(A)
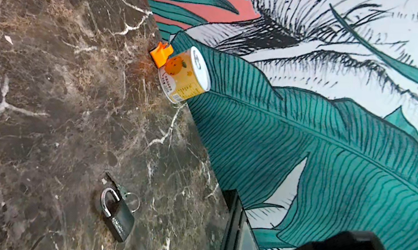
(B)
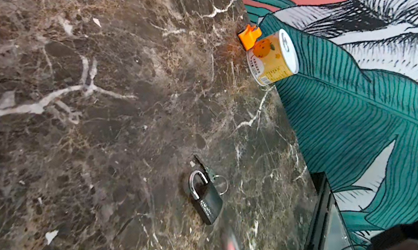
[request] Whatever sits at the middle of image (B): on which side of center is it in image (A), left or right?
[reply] left
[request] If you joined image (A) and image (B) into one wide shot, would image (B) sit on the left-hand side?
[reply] yes
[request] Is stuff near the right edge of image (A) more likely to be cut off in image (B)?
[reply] yes
